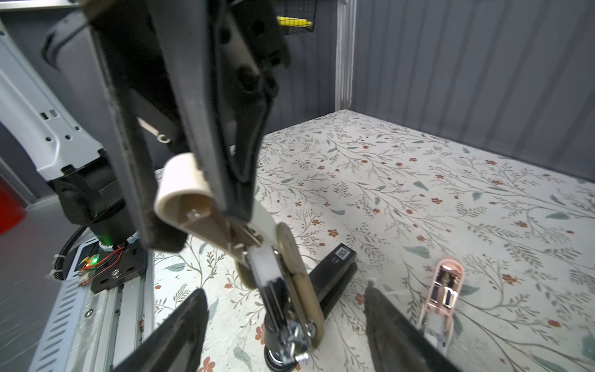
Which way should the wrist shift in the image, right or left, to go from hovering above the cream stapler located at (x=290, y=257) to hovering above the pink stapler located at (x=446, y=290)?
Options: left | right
right
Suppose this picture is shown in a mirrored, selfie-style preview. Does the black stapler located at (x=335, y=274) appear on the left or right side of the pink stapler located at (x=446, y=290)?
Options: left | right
right
